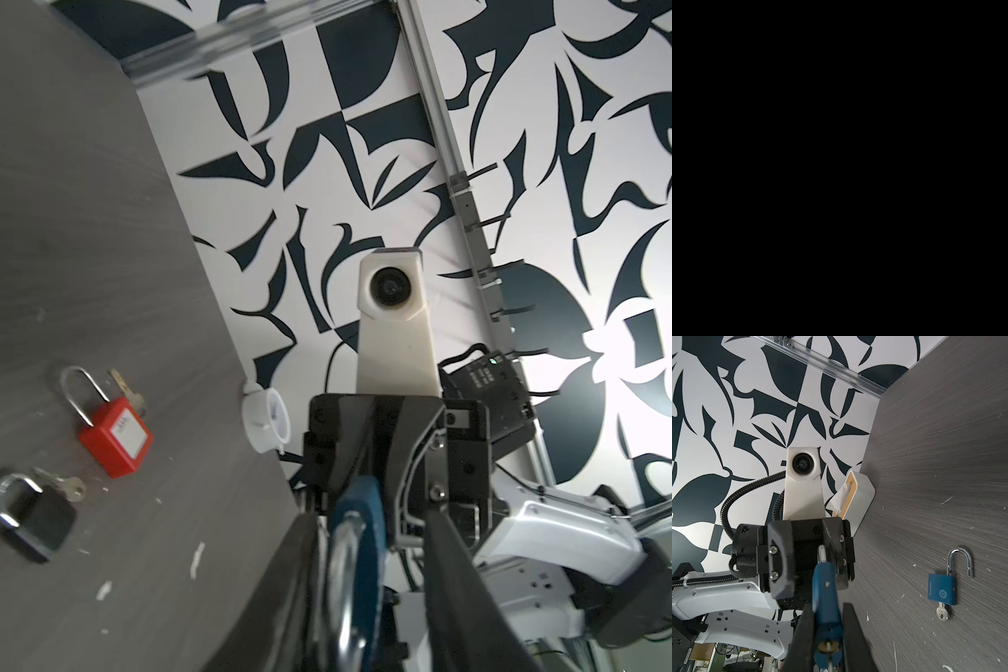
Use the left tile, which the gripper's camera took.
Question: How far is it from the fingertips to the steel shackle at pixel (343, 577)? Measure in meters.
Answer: 0.018 m

